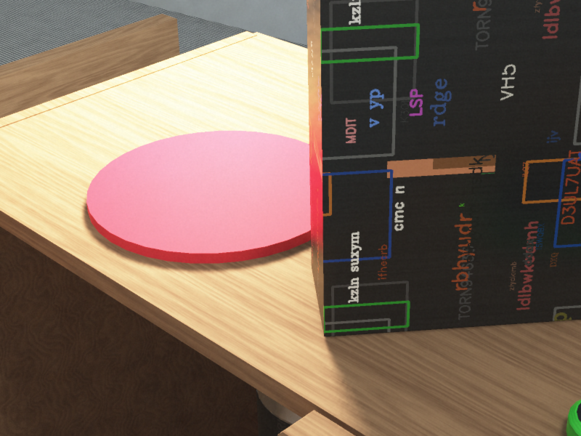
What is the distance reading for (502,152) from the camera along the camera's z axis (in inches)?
11.67

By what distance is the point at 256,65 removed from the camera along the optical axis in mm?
515

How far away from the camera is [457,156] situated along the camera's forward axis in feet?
0.971

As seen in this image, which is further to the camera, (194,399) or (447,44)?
(194,399)

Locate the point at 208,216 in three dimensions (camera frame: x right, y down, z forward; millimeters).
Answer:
(-29, 0, 380)

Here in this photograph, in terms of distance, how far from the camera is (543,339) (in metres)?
0.319

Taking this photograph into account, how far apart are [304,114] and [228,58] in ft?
0.253

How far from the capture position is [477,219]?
0.307 meters

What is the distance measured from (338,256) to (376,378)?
0.118ft

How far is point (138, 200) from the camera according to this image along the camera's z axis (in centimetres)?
39.2

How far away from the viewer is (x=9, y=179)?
41.8 cm

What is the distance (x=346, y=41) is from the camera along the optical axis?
0.909ft

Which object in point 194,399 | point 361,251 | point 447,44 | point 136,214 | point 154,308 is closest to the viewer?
point 447,44

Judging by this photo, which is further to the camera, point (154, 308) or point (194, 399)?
point (194, 399)

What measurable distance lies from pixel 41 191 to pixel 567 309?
0.200m

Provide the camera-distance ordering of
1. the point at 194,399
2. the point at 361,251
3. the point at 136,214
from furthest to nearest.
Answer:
the point at 194,399 → the point at 136,214 → the point at 361,251

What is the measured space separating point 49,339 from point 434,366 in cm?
26.3

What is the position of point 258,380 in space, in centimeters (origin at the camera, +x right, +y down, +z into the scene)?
(-0.9, 4.7, 31.3)

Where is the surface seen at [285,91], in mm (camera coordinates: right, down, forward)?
(-2, -57, 486)

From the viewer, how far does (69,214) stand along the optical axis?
393 millimetres

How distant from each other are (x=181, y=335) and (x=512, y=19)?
0.454 ft

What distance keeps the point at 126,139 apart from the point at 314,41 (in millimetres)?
172
